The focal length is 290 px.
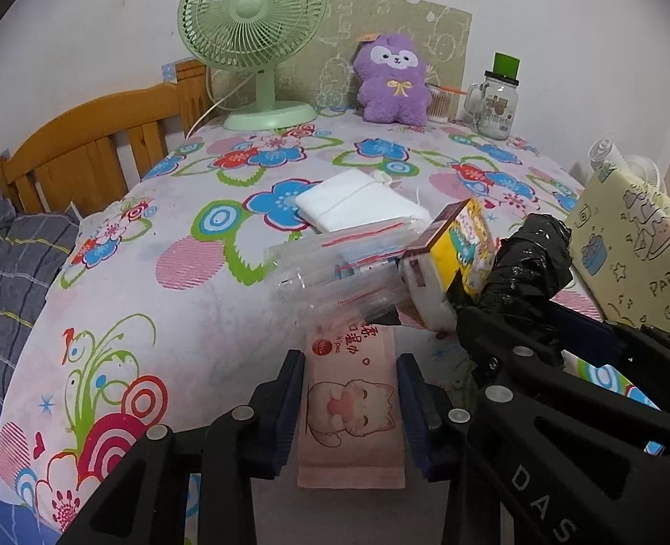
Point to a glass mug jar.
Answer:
(497, 103)

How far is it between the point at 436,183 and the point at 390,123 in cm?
25.5

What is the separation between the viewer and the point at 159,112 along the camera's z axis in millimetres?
503

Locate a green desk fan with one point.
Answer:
(250, 23)

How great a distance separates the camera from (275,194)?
264 mm

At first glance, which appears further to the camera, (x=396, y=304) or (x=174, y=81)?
(x=174, y=81)

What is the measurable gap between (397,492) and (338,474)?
1.22 inches

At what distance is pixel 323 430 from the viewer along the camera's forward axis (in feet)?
0.32

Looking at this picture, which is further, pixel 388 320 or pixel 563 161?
pixel 563 161

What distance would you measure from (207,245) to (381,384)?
0.540 ft

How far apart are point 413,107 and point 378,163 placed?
229 mm

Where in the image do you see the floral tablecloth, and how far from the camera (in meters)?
[165, 284], 0.178 meters

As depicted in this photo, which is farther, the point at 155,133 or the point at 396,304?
the point at 155,133

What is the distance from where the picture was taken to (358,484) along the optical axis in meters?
0.09

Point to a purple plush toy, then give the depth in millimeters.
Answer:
(393, 80), 433 millimeters

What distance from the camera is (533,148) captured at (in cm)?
49.4

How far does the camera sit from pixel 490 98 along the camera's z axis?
0.44 meters

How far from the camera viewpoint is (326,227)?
201 mm

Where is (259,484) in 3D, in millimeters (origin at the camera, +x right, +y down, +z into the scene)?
(-33, 88, 96)

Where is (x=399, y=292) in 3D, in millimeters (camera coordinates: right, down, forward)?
(32, 10, 142)

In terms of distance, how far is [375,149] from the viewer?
0.36 metres
